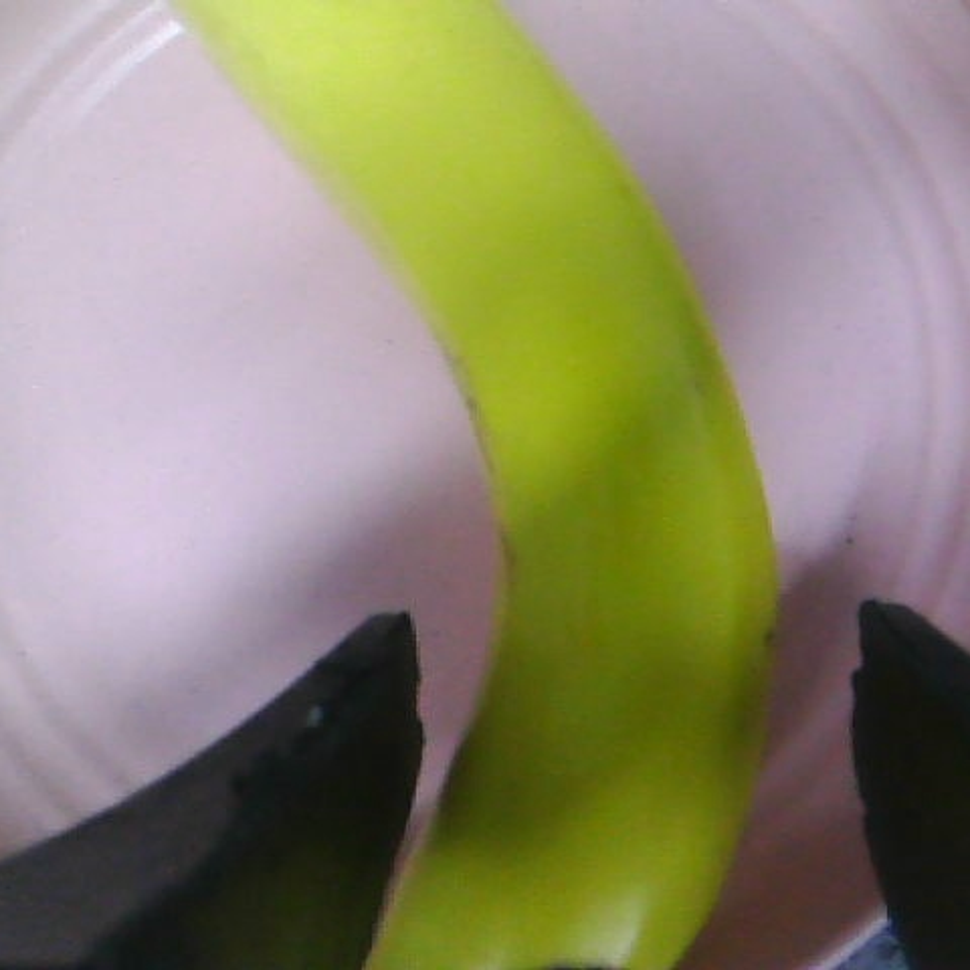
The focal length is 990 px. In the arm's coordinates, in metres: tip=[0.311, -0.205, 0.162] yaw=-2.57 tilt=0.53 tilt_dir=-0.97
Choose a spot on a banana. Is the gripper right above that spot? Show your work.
Banana: pixel (593, 809)
Going straight down, the gripper lands at: (628, 727)
Offset right in the picture ≈ -0.004 m
Offset up in the picture ≈ -0.008 m
Picture right, in the arm's axes = (cos(yaw), sin(yaw)) = (cos(-2.57), sin(-2.57)) = (-0.841, -0.541)
Picture up, in the arm's axes = (-sin(yaw), cos(yaw)) = (0.541, -0.841)
Move = offset right × picture right + offset up × picture up = -0.004 × (-0.841, -0.541) + (-0.008) × (0.541, -0.841) = (-0.001, 0.009) m
Goal = tip + move = (0.311, -0.205) + (-0.001, 0.009) = (0.310, -0.196) m
Length of the move = √((-0.001)² + 0.009²) = 0.009 m
Lined up (within 0.02 m)? 0.009 < 0.02, so yes
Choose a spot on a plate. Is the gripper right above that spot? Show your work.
Plate: pixel (233, 459)
Going straight down, the gripper lands at: (628, 727)
Offset right in the picture ≈ -0.063 m
Offset up in the picture ≈ 0.035 m
Picture right, in the arm's axes = (cos(yaw), sin(yaw)) = (cos(-2.57), sin(-2.57)) = (-0.841, -0.541)
Picture up, in the arm's axes = (-sin(yaw), cos(yaw)) = (0.541, -0.841)
Move = offset right × picture right + offset up × picture up = -0.063 × (-0.841, -0.541) + 0.035 × (0.541, -0.841) = (0.072, 0.005) m
Goal = tip + move = (0.311, -0.205) + (0.072, 0.005) = (0.383, -0.200) m
Length of the move = √(0.072² + 0.005²) = 0.072 m
Lined up (within 0.02 m)? 0.072 ≥ 0.02, so no
